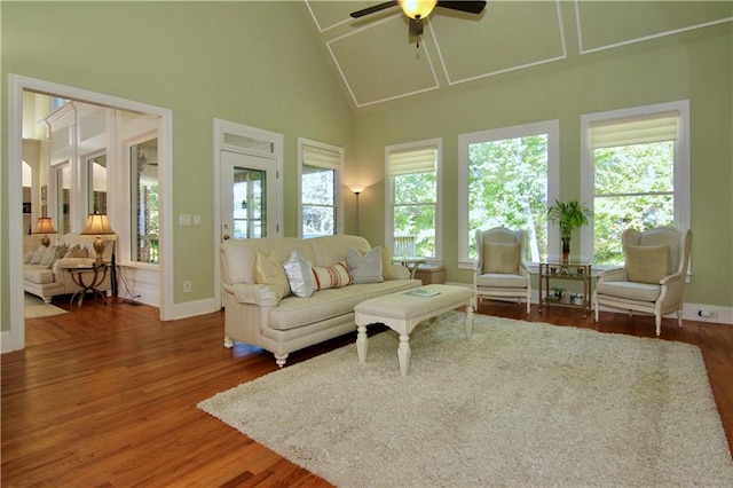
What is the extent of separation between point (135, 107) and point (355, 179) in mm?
3742

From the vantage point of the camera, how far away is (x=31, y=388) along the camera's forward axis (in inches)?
103

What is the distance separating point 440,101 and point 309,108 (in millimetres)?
2025

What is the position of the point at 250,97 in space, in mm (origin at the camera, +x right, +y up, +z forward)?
(-1550, 1947, 5391)

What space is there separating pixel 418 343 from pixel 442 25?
4.10m

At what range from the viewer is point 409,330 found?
2799mm

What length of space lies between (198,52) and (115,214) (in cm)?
294

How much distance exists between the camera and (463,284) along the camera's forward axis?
6035mm

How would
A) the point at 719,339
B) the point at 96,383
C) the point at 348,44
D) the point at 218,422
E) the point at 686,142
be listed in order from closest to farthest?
the point at 218,422 → the point at 96,383 → the point at 719,339 → the point at 686,142 → the point at 348,44

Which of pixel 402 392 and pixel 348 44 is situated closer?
pixel 402 392

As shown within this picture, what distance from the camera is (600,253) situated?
503 centimetres

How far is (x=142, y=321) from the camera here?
4.54 metres

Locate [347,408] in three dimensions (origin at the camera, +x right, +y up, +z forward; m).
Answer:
(-0.11, -0.93, 2.29)

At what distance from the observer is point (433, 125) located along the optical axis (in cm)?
630

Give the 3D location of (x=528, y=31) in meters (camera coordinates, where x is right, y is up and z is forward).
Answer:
(1.97, 2.59, 4.93)

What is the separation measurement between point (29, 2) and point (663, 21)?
6151mm

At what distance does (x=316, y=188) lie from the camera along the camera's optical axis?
665cm

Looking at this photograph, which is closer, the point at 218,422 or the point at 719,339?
the point at 218,422

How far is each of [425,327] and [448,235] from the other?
2424 mm

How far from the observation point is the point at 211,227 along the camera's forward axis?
5000 mm

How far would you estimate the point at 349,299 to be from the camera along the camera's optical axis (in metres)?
3.52

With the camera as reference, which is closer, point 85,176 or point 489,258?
point 489,258

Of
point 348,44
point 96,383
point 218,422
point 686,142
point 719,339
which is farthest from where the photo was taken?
point 348,44
